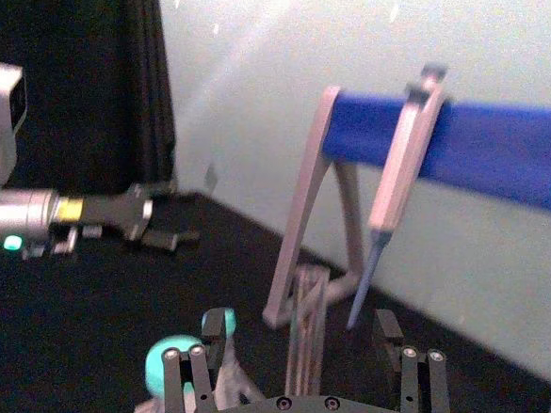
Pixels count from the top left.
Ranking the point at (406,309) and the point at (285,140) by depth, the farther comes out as the point at (285,140).
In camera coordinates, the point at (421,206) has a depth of four hundred fifty-six millimetres.
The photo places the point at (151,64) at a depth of nine hundred forty-five millimetres.
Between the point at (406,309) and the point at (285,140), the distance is three hundred thirty-four millimetres.
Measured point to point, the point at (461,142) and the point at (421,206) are one hundred eighty-two millimetres apart.
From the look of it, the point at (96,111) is nine hundred twenty-four millimetres from the camera.
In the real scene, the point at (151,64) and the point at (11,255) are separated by five hundred seventy-three millimetres, point to point.
